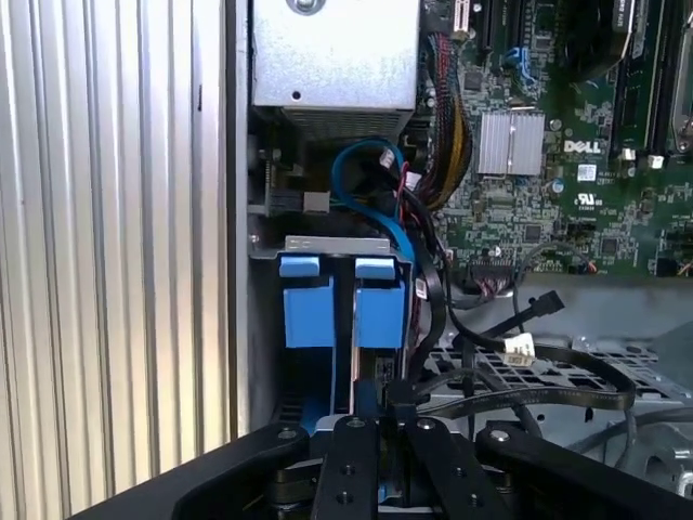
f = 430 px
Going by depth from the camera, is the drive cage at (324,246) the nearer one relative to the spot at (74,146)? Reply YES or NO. YES
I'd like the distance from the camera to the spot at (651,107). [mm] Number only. 279
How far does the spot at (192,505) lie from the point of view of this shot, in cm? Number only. 8.4
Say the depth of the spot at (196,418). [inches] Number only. 13.9
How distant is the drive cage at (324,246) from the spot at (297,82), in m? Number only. 0.065
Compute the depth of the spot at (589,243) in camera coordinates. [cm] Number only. 31.4
